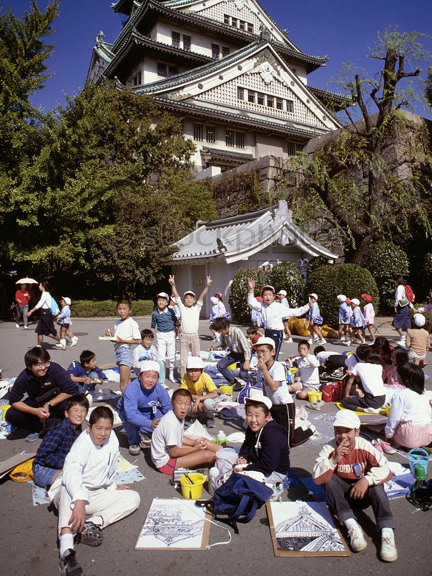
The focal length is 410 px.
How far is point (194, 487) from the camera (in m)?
4.086
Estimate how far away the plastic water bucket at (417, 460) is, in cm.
428.5
